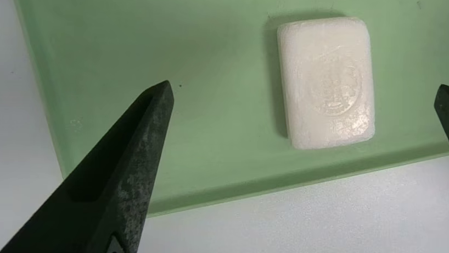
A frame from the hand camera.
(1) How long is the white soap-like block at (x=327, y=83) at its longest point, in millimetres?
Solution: approximately 86 millimetres
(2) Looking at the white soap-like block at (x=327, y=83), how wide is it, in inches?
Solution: approximately 2.4 inches
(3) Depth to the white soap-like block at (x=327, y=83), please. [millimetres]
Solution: approximately 234 millimetres
